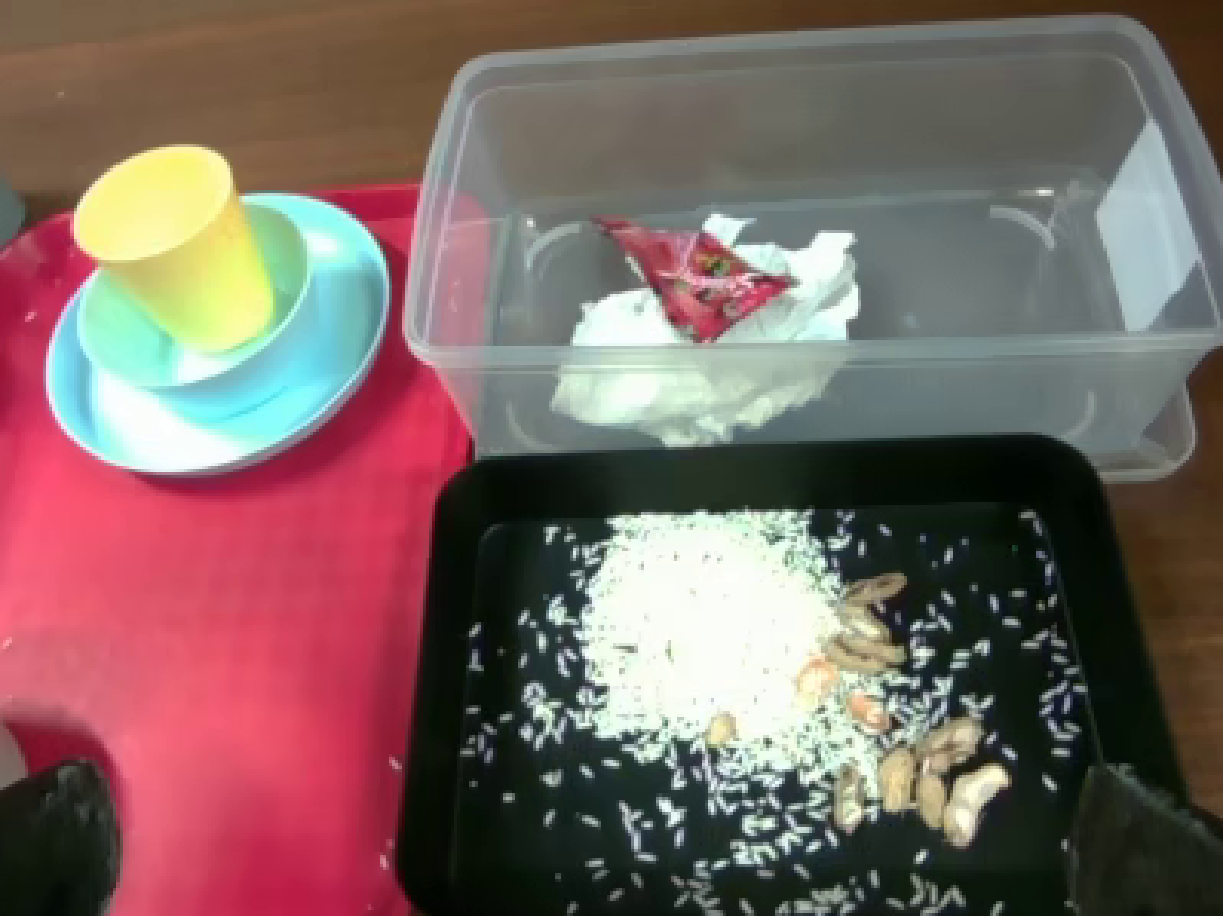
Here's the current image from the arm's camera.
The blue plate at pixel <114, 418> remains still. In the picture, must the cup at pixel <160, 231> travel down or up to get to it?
down

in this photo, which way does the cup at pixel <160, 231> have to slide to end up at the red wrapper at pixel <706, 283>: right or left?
right

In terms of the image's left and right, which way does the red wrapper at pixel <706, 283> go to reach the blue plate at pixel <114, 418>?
left

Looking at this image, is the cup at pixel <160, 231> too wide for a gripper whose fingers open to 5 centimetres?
yes

